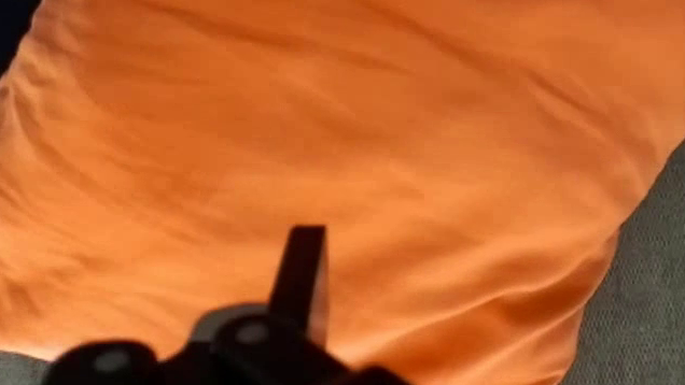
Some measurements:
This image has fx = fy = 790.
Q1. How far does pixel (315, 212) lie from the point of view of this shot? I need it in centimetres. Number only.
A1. 36.6

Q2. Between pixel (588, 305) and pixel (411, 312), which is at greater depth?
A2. pixel (588, 305)

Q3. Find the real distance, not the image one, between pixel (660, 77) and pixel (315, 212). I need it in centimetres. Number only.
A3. 18.1

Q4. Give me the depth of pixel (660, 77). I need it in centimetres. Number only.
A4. 37.6

